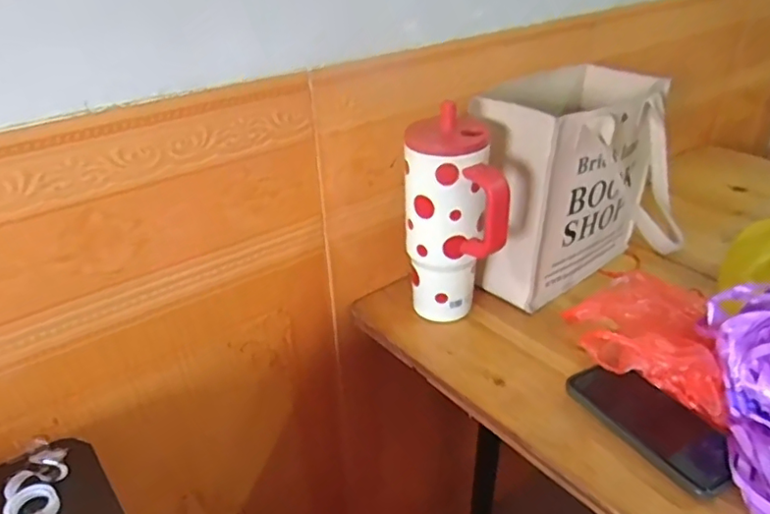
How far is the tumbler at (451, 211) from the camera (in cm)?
61.6
